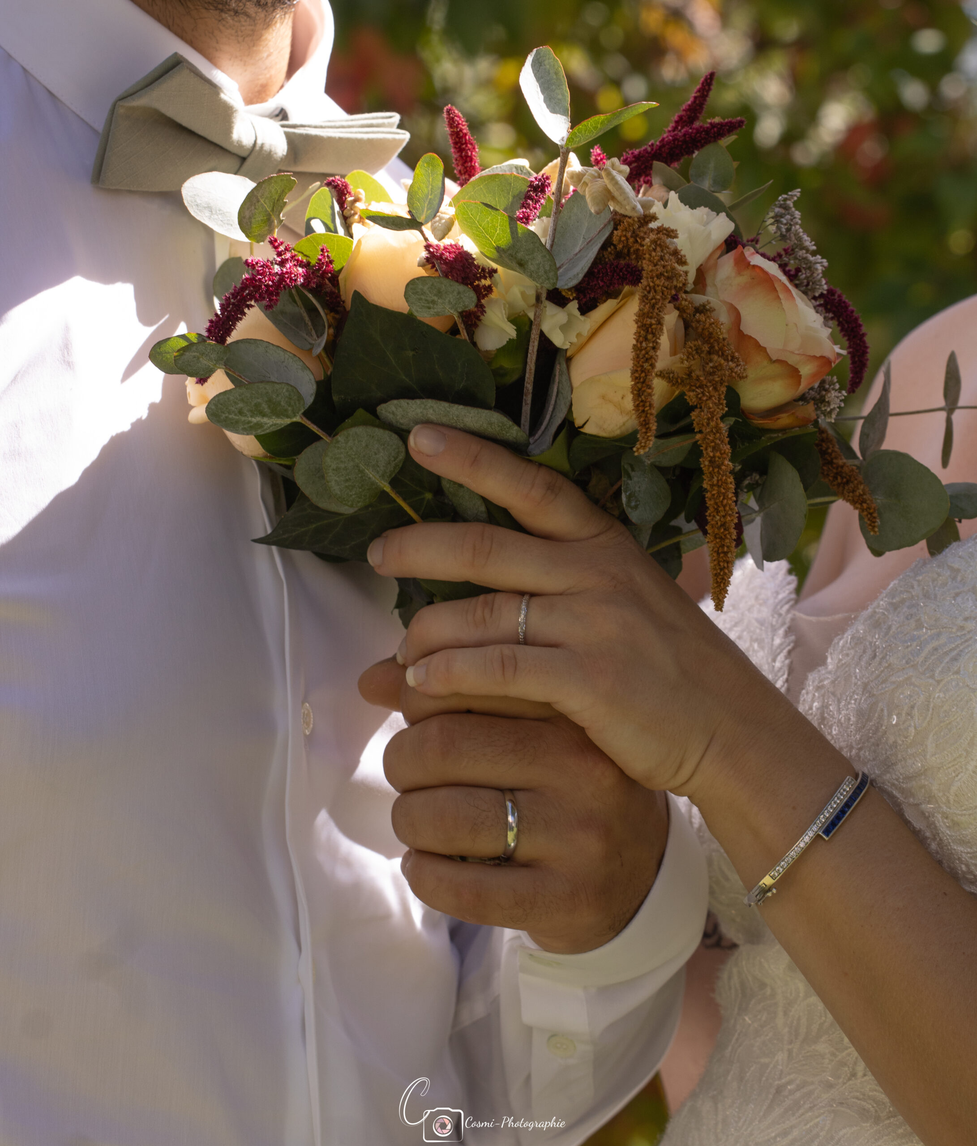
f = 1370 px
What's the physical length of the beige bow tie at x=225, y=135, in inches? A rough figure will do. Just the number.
5
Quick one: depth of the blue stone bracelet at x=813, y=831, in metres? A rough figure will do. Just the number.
0.51
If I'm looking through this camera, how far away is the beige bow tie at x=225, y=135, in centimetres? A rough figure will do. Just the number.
52
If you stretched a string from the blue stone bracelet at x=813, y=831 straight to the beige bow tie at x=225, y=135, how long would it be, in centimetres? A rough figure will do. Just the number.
34
